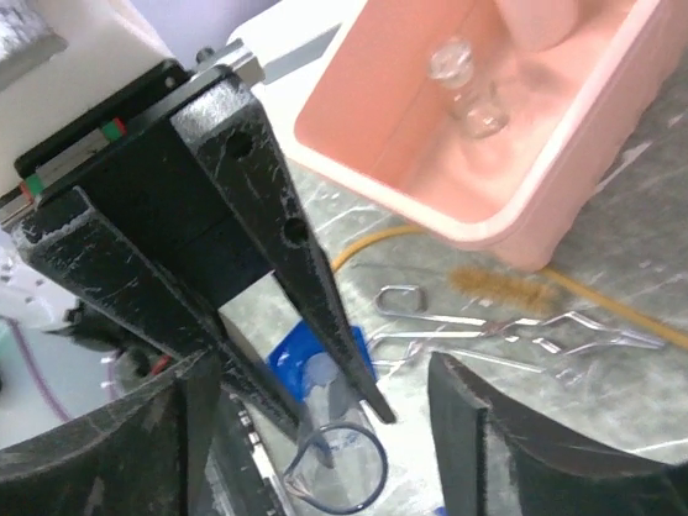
Distance from the fingertips to the pink tub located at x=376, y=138: 362 mm.
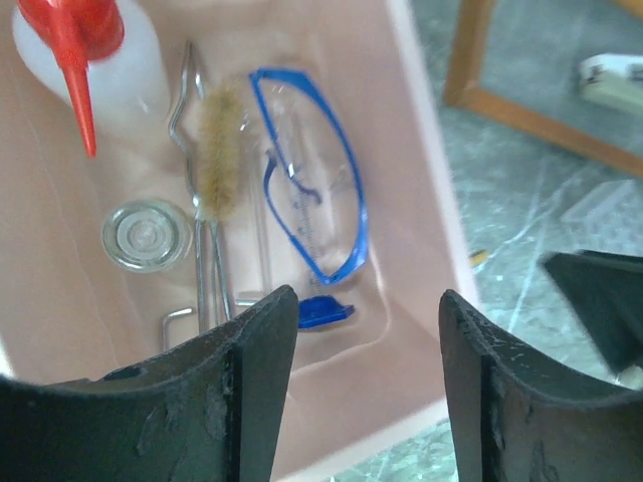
Distance from the fingertips to the red-capped wash bottle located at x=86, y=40: 155 mm.
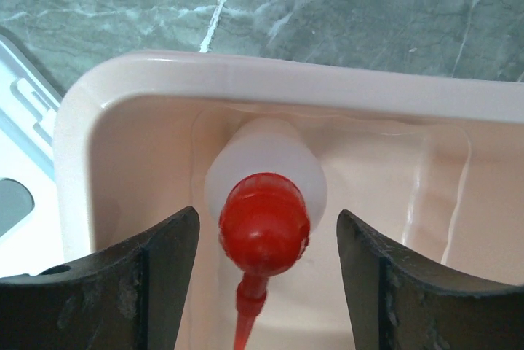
Distance from the fingertips to the red-capped wash bottle: 46 mm.
